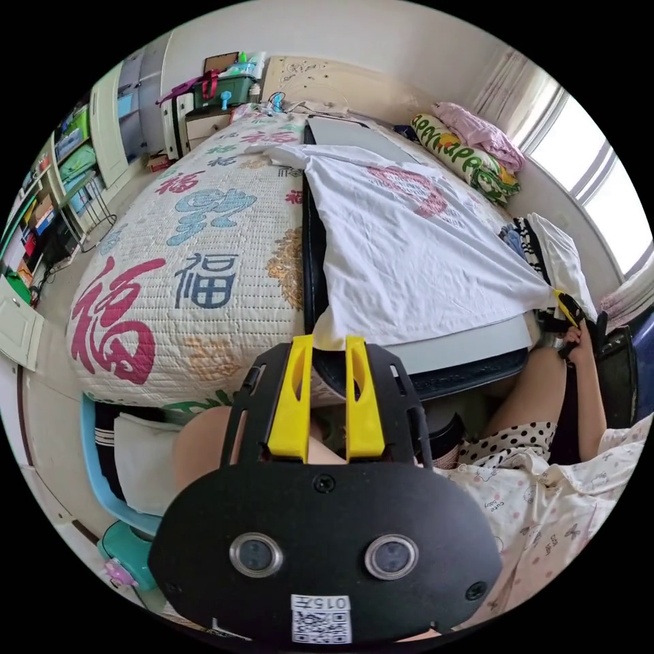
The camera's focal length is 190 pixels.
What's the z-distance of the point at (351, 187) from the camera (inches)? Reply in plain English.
From the viewpoint of this photo, the point at (351, 187) is 16.5 in away.
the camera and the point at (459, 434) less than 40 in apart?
yes
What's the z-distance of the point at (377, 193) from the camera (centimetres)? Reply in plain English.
The distance between the lens and the point at (377, 193) is 43.1 cm.
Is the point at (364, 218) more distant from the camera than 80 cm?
no
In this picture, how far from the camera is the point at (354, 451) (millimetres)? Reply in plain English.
The point at (354, 451) has a depth from the camera of 62 mm.
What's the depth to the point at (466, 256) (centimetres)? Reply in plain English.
Measured from the camera, the point at (466, 256) is 42.1 cm away.
